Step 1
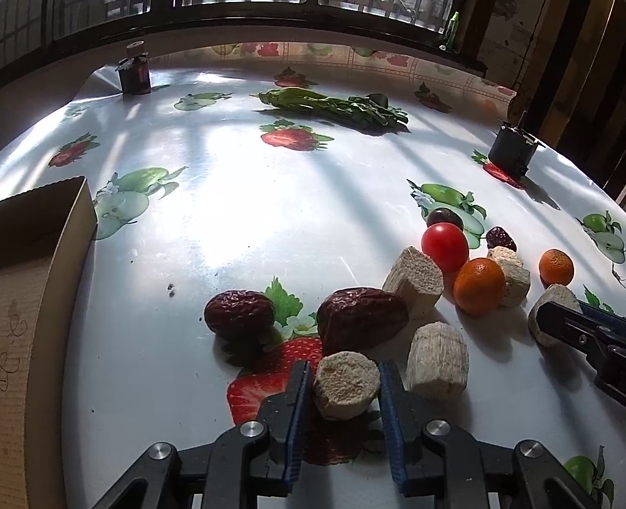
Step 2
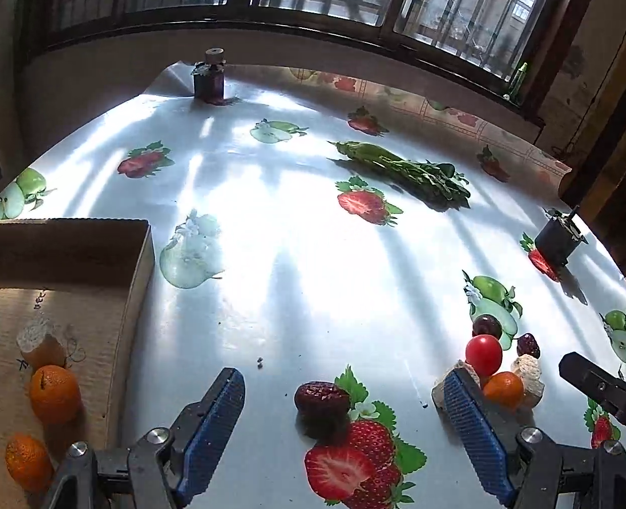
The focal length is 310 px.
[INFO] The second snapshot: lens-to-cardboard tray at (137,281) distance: 6.7 in
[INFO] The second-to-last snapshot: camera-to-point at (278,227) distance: 7.6 in
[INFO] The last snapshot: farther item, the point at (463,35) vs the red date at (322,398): the point at (463,35)
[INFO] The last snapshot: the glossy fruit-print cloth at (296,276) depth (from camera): 9.2 in
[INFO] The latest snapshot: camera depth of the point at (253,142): 15.0 in
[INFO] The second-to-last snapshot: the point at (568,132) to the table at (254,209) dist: 53.1 in
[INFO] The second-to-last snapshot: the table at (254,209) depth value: 8.1 in
